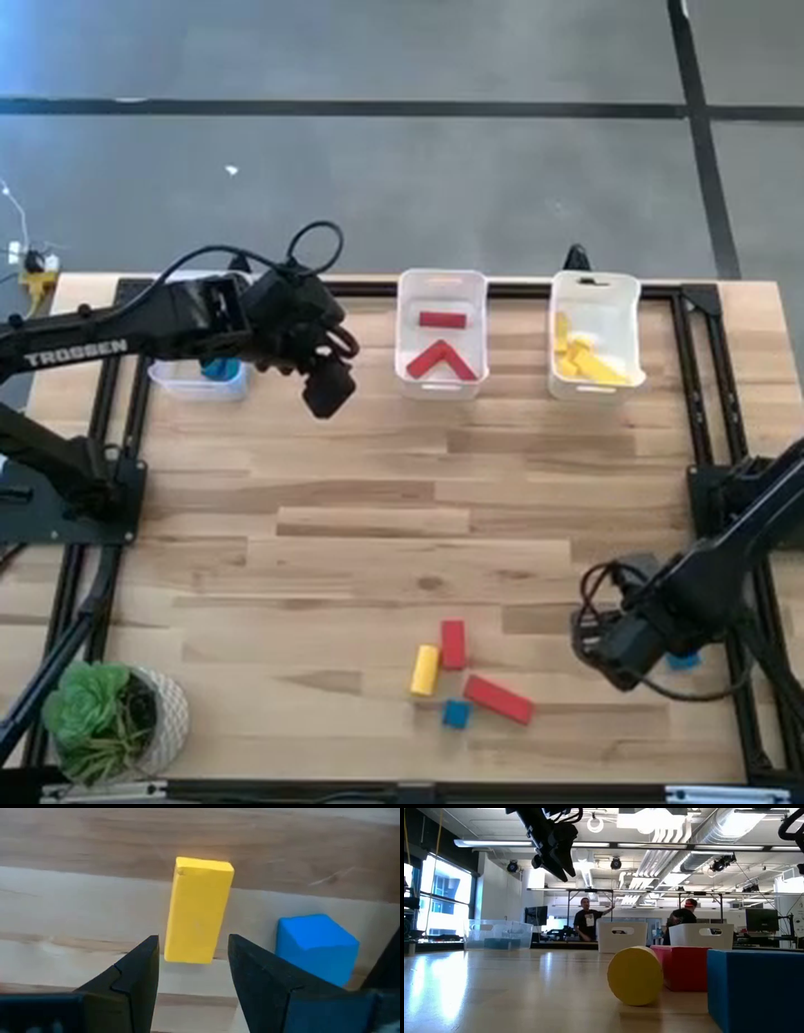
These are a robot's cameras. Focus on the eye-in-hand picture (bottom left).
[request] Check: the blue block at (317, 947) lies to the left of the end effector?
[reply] No.
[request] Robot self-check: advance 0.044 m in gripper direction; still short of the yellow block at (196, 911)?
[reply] No.
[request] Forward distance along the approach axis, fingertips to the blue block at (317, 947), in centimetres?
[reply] 0.8 cm from the fingertips.
